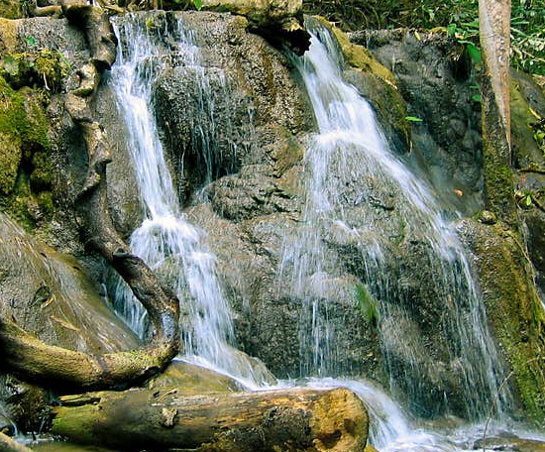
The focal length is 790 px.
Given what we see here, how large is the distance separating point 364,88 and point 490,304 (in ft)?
10.9

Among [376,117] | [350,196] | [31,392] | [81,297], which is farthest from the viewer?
[376,117]

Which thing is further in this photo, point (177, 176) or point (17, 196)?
point (177, 176)

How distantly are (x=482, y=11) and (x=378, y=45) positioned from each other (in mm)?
2407

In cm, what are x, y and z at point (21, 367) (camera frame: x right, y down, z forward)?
(-154, 87, 476)

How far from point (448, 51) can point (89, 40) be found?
15.8 feet

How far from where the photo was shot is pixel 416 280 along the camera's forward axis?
696 centimetres

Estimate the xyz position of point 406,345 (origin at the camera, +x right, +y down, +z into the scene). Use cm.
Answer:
(111, 99, 667)

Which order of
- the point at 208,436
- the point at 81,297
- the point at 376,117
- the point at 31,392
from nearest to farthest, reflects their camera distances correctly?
the point at 208,436 < the point at 31,392 < the point at 81,297 < the point at 376,117

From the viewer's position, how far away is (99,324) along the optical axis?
5.74 meters

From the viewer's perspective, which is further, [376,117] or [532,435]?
[376,117]

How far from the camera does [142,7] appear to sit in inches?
401

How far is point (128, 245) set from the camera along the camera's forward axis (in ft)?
22.7

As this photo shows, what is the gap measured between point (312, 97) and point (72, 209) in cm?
326

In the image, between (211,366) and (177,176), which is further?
(177,176)

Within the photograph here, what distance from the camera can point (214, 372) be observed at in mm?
5692

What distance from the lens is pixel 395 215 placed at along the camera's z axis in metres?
7.33

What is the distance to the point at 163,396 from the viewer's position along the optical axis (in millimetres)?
4388

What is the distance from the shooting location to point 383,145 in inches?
354

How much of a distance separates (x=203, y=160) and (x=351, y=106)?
2060mm

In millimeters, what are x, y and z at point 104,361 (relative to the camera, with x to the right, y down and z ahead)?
(-1064, 857, 4962)

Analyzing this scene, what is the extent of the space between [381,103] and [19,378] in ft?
19.0

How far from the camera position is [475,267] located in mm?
7226
